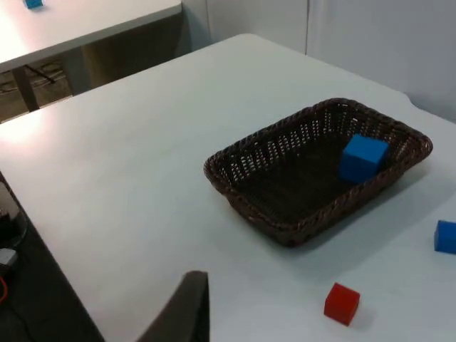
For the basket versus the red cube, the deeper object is the basket.
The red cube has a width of 3.3 centimetres.
